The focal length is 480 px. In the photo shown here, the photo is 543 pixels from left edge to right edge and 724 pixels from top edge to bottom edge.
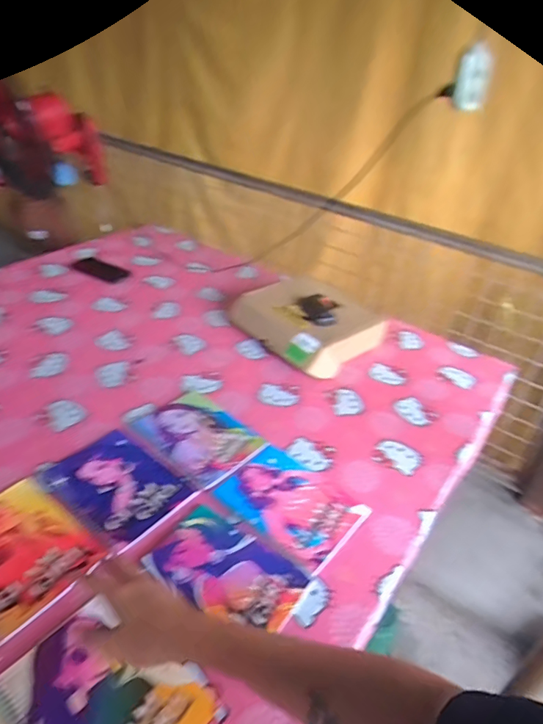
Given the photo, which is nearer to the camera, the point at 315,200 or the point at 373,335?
the point at 373,335

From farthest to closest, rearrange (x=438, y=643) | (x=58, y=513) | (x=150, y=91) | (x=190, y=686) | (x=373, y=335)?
(x=150, y=91) > (x=438, y=643) > (x=373, y=335) > (x=58, y=513) > (x=190, y=686)

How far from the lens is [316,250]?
149.0cm

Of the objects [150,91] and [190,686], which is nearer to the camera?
[190,686]

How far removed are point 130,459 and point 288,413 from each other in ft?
0.998

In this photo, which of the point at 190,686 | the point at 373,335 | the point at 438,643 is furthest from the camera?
the point at 438,643

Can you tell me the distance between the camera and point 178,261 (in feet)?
4.635

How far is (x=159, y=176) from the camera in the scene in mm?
2036

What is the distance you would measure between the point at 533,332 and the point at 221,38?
1.479m

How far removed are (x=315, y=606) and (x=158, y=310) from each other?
0.815m

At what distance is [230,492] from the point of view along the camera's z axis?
75.7 cm

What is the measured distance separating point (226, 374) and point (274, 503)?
35.3 centimetres

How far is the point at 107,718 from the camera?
502 millimetres

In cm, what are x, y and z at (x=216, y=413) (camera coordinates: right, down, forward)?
(-10.2, 9.7, 90.4)

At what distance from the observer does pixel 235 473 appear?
2.574ft

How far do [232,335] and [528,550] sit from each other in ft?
3.425

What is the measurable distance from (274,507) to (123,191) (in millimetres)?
1669

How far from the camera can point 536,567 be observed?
1.393 metres

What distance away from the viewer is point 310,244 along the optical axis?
1488mm

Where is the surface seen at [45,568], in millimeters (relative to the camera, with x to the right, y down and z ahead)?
(-292, 267, 625)

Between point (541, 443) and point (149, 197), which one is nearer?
point (541, 443)

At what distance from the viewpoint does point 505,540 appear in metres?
1.402

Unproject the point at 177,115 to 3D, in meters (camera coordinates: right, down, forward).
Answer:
(-0.392, -1.022, 2.010)
